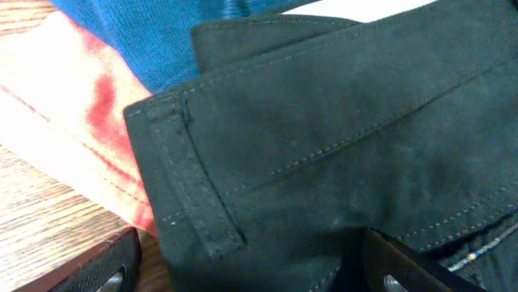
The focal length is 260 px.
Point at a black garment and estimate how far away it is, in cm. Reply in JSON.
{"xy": [344, 133], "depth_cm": 10.7}
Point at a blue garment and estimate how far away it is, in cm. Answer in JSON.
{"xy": [144, 27], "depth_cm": 10.7}
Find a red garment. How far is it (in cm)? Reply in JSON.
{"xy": [69, 82], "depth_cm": 11.1}
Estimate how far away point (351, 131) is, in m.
0.108
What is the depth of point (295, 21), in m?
0.111
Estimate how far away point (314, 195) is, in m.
0.100
